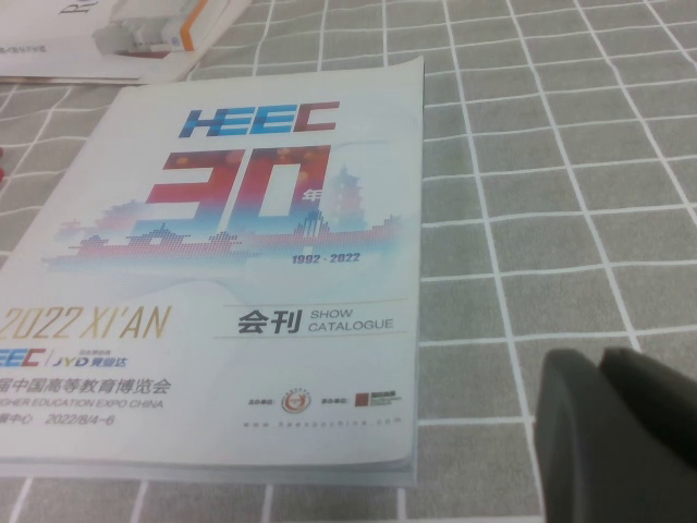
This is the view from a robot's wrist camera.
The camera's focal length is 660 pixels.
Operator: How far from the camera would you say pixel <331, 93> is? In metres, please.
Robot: 0.405 m
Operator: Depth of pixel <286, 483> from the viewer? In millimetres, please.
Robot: 234 mm
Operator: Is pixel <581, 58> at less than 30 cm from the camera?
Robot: nope
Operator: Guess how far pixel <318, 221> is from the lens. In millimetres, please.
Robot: 319 mm
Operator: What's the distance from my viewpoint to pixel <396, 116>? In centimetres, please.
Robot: 37.5 cm
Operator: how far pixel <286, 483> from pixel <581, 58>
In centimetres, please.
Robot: 31.1 cm
